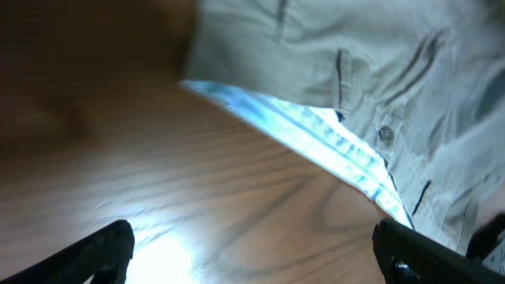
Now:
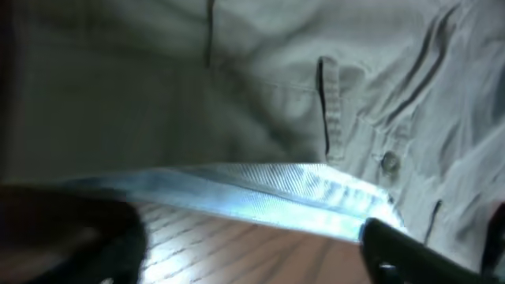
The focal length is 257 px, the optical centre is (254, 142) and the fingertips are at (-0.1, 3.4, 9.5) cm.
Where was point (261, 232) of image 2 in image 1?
[289, 158]
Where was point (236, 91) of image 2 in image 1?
[288, 59]
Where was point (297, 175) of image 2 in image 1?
[319, 122]
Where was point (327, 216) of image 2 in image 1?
[337, 159]
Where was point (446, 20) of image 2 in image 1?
[436, 38]
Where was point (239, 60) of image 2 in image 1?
[292, 42]
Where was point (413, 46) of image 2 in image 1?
[406, 52]
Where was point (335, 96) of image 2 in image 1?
[348, 72]
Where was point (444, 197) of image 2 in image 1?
[433, 178]
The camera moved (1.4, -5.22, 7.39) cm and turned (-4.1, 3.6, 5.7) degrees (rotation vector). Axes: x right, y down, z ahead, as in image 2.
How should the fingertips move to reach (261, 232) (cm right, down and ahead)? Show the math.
Same point in image 1: (289, 158)
Lens distortion: small
Without the rotation = (289, 158) rotated by (4.1, -3.6, -5.7) degrees = (273, 137)
Shift in y = 137 - 232 = -95 px
Pixels from centre = 137 - 142 = -5 px
Depth = (focal length × move down - pixels from centre × move ahead) / shift = (257 × (-5.22) - (-5) × 7.39) / (-95) = (-1341.54 - (-36.95)) / (-95) = -1304.59 / (-95) = 13.7 cm
Right of the camera = (x - centre x) × depth / focal length = (261 - 254) × 13.7 / 257 = 0.4 cm
Down from the camera = (y - centre y) × depth / focal length = (232 - 142) × 13.7 / 257 = 4.8 cm
From the fingertips = (right, down, depth) - fingertips = (0.4, 4.8, 13.7) - (-0.1, 3.4, 9.5) = (0.5, 1.4, 4.2) cm
Between the fingers? no
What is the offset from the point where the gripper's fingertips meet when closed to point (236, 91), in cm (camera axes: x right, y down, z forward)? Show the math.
Same point in image 1: (288, 59)
Lens distortion: small
Without the rotation = (288, 59) rotated by (4.1, -3.6, -5.7) degrees = (263, 36)
Shift in y = 36 - 91 = -55 px
Pixels from centre = 36 - 142 = -106 px
Depth = (focal length × move down - pixels from centre × move ahead) / shift = (257 × (-5.22) - (-106) × 7.39) / (-55) = (-1341.54 - (-783.34)) / (-55) = -558.2 / (-55) = 10.1 cm
Right of the camera = (x - centre x) × depth / focal length = (236 - 254) × 10.1 / 257 = -0.7 cm
Down from the camera = (y - centre y) × depth / focal length = (91 - 142) × 10.1 / 257 = -2.0 cm
From the fingertips = (right, down, depth) - fingertips = (-0.7, -2.0, 10.1) - (-0.1, 3.4, 9.5) = (-0.6, -5.4, 0.6) cm
Between the fingers? no
